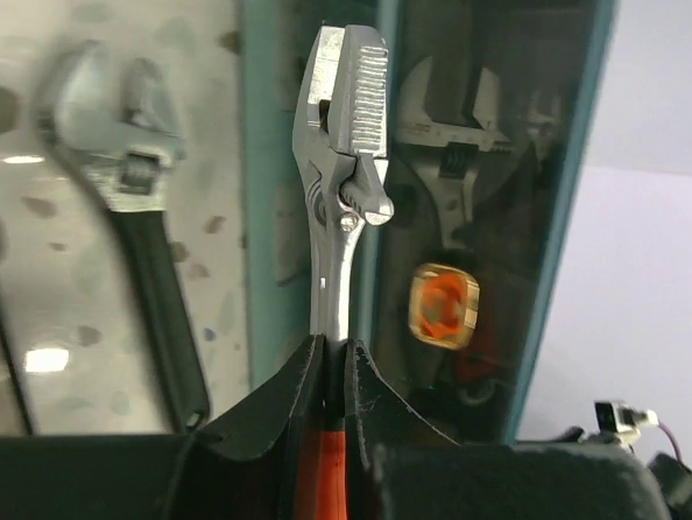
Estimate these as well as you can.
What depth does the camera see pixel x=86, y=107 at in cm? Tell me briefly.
The distance between the lens and pixel x=86, y=107 is 17.0 cm.
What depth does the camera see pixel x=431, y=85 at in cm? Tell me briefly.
The distance between the lens and pixel x=431, y=85 is 18.9 cm.
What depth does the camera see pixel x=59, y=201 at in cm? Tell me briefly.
The distance between the lens and pixel x=59, y=201 is 16.8 cm.
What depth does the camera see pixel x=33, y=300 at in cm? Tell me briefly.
The distance between the lens and pixel x=33, y=300 is 16.6 cm.
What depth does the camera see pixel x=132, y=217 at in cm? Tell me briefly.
The distance between the lens and pixel x=132, y=217 is 18.5 cm.
